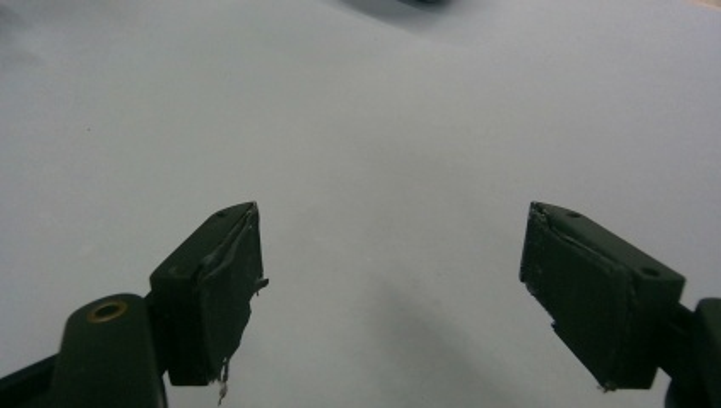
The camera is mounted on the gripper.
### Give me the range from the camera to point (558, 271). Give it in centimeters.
8 cm.

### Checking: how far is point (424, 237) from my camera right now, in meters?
0.17 m.

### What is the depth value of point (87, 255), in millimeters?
162 mm.

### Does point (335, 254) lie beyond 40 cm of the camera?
No.

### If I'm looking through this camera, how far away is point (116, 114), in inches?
8 in.

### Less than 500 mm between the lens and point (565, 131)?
Yes.

